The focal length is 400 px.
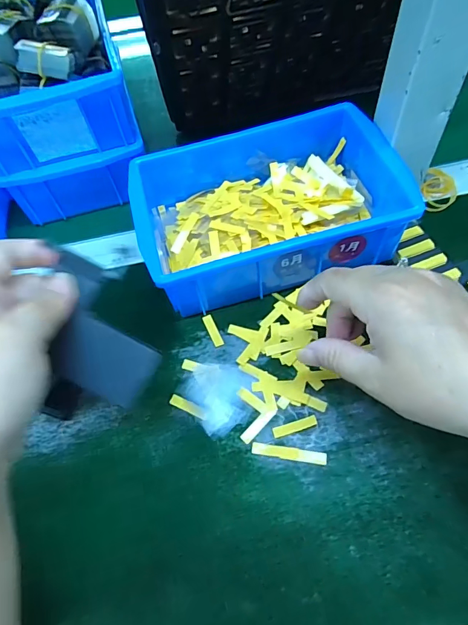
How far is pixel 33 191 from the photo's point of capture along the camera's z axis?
0.363m

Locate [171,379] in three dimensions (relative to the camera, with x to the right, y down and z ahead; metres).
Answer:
(-0.046, 0.049, 0.294)

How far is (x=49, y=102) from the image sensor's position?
30.5 centimetres

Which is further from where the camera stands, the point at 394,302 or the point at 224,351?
the point at 224,351

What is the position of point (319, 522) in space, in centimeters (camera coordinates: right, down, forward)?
(5.1, 12.5, 23.9)

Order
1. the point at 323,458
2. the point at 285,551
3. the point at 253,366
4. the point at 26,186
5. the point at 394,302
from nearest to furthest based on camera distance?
the point at 394,302, the point at 285,551, the point at 323,458, the point at 253,366, the point at 26,186

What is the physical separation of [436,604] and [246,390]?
0.157 meters

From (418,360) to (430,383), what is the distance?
1.1 centimetres

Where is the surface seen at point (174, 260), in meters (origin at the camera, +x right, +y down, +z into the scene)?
(-0.050, -0.044, 0.334)

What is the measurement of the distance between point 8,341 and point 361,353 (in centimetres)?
16.7

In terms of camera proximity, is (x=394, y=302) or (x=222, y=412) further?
(x=222, y=412)

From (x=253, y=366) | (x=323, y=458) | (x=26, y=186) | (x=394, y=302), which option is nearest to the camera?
(x=394, y=302)

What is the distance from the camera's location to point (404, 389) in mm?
187

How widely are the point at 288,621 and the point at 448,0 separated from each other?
35.7cm

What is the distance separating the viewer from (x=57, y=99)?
12.00 inches

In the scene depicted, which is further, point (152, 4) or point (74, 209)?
point (74, 209)

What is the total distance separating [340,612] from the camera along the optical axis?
215mm

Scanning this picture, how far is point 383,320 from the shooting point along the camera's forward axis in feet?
0.626

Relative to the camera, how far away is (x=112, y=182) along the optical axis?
37.6 cm

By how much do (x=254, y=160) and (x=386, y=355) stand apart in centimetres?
23.6

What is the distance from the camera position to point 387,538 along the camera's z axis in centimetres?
23.2

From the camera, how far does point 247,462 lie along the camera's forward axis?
0.854ft

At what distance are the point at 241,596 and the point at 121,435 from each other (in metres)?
0.122
